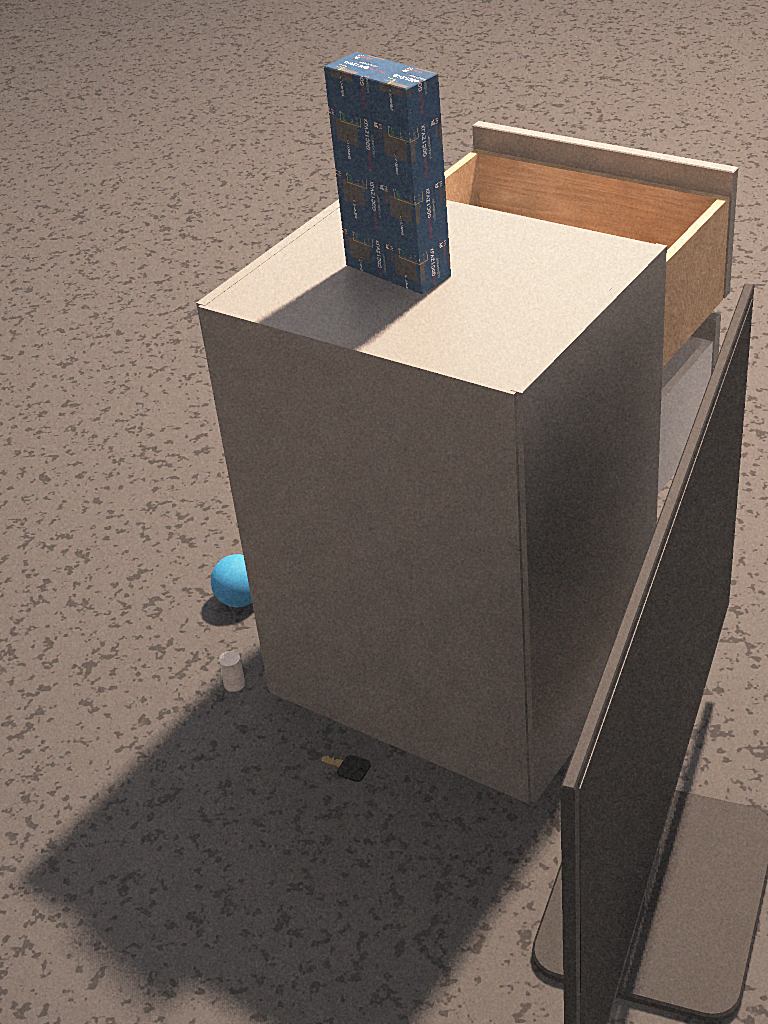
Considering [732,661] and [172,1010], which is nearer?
[172,1010]

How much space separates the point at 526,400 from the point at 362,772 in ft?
1.523

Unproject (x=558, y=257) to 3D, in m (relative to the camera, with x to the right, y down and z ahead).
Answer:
(0.145, -0.212, 1.214)

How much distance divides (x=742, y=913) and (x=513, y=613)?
1.028ft

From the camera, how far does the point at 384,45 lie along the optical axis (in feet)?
9.432

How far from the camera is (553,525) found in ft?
3.868

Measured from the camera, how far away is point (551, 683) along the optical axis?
1.278m

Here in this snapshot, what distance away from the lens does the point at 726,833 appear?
1.273m

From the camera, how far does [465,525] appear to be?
1.167m

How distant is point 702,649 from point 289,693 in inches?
16.95

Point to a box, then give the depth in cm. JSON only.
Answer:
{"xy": [390, 169], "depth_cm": 113.4}

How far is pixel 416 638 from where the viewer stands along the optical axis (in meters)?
1.286

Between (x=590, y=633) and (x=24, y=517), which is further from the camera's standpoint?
(x=24, y=517)

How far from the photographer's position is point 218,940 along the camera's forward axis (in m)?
1.242

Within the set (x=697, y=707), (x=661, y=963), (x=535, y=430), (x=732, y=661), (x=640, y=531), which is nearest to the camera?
(x=535, y=430)

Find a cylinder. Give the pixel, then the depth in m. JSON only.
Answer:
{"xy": [231, 671], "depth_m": 1.461}

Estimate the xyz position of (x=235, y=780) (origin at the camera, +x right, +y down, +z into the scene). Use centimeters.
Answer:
(-14.1, 25.4, 138.4)

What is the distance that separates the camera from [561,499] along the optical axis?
117.8 centimetres

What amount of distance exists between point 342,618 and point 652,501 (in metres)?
0.310
